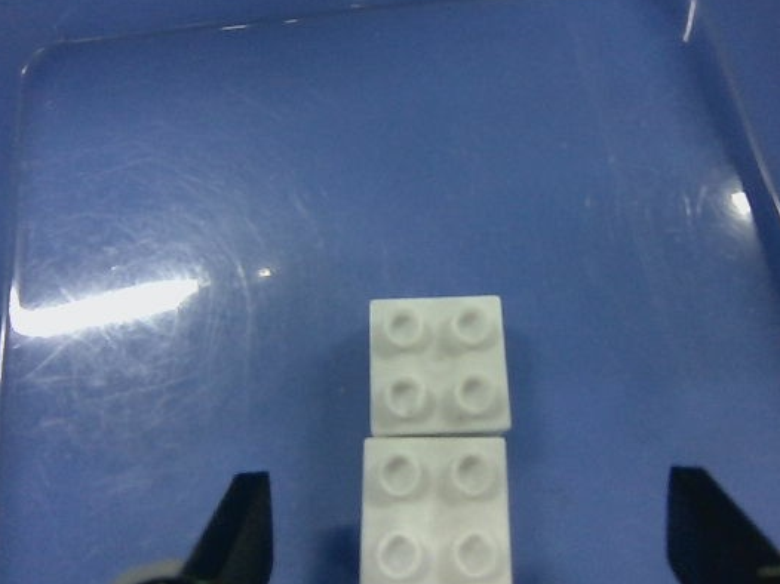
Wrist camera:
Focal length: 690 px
The gripper is lined up with the blue tray @ (242, 116) once it moves 0.06 m to the left and 0.09 m up.
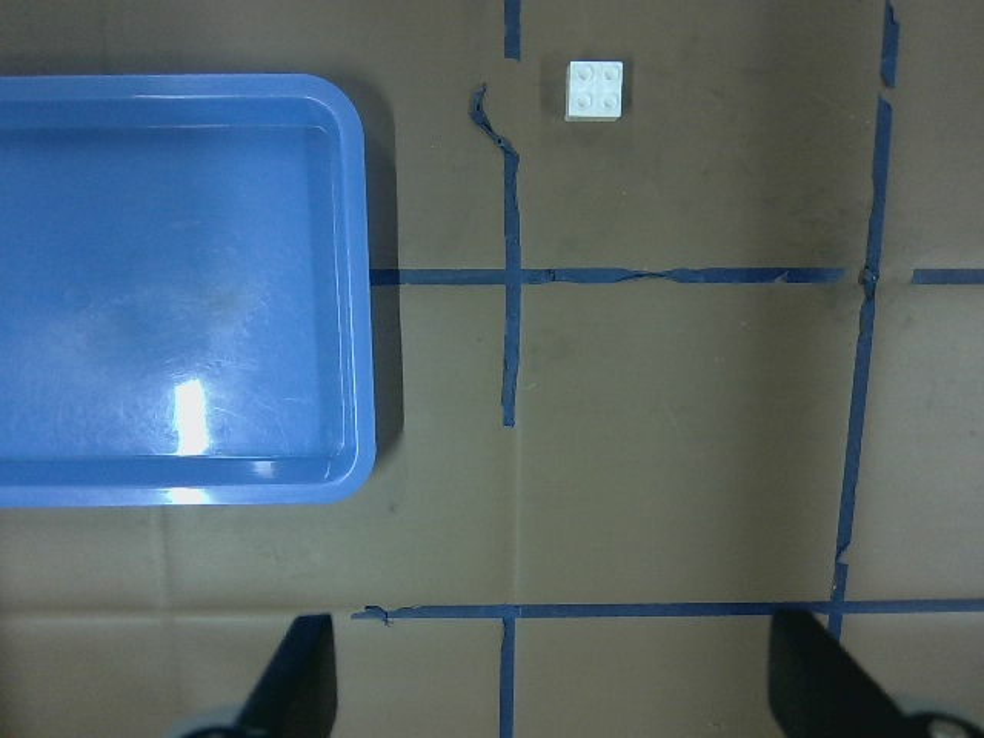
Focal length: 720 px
The gripper is lined up with the blue tray @ (186, 354) once it moves 0.22 m to the left and 0.03 m up.
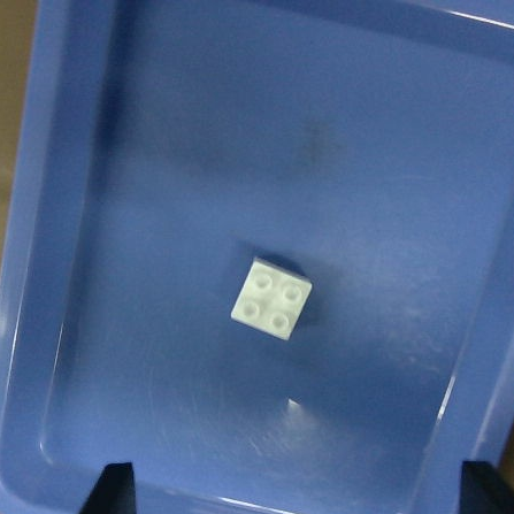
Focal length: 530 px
The gripper is lined up with the blue tray @ (401, 152) once it moves 0.06 m to the right and 0.11 m up.
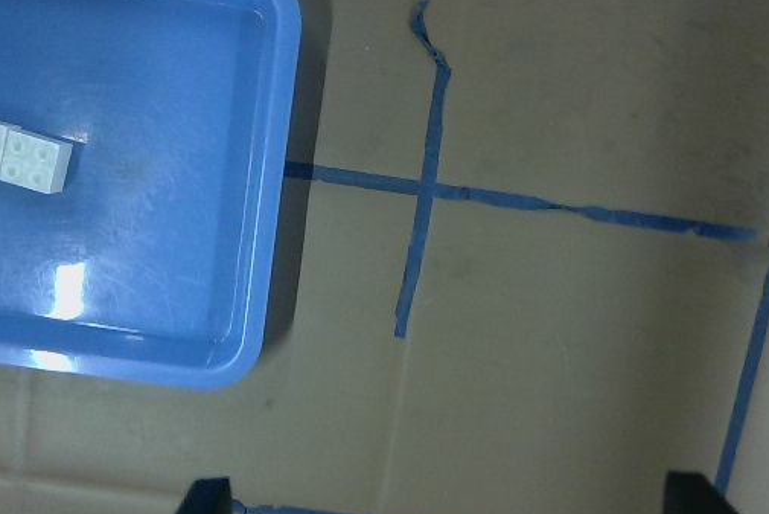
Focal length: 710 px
The gripper is lined up with the blue tray @ (146, 52) once it moves 0.17 m to the left and 0.14 m up.
